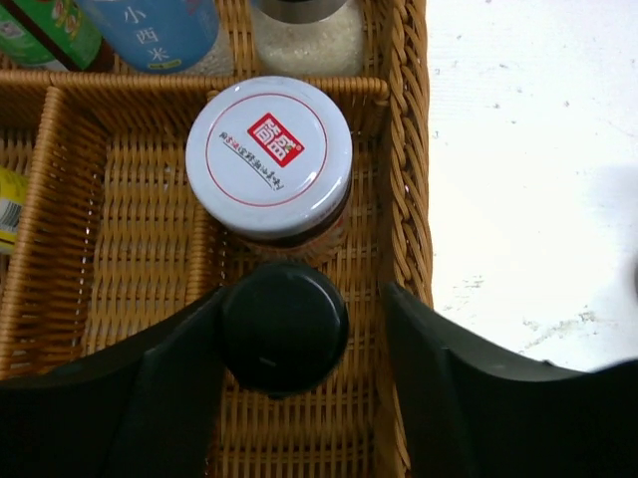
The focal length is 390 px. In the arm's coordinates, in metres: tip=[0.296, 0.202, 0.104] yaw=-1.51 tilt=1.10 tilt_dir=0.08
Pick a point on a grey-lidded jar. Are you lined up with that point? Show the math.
Grey-lidded jar: pixel (270, 159)
Where the gripper would land if lowered vertically: (307, 293)
Gap right in the picture ≈ -0.011 m
Gap up in the picture ≈ 0.046 m
Picture right, in the arm's axes = (cos(yaw), sin(yaw)) = (cos(-1.51), sin(-1.51)) = (0.061, -0.998)
Picture up, in the arm's axes = (-sin(yaw), cos(yaw)) = (0.998, 0.061)
Move = gap right · picture right + gap up · picture up = -0.011 · (0.061, -0.998) + 0.046 · (0.998, 0.061) = (0.045, 0.014) m
Target = tip + move = (0.296, 0.202) + (0.045, 0.014) = (0.341, 0.216) m
Distance to move = √(0.045² + 0.014²) = 0.047 m
Lined up (within 0.02 m)? 0.047 ≥ 0.02, so no
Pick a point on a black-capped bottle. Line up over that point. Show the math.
Black-capped bottle: pixel (284, 326)
Where the gripper would land if lowered vertically: (307, 293)
Gap right in the picture ≈ -0.005 m
Gap up in the picture ≈ -0.013 m
Picture right, in the arm's axes = (cos(yaw), sin(yaw)) = (cos(-1.51), sin(-1.51)) = (0.061, -0.998)
Picture up, in the arm's axes = (-sin(yaw), cos(yaw)) = (0.998, 0.061)
Move = gap right · picture right + gap up · picture up = -0.005 · (0.061, -0.998) + (-0.013) · (0.998, 0.061) = (-0.013, 0.004) m
Target = tip + move = (0.296, 0.202) + (-0.013, 0.004) = (0.283, 0.206) m
Distance to move = √((-0.013)² + 0.004²) = 0.014 m
Lined up to begin with (within 0.02 m)? 0.014 < 0.02, so yes
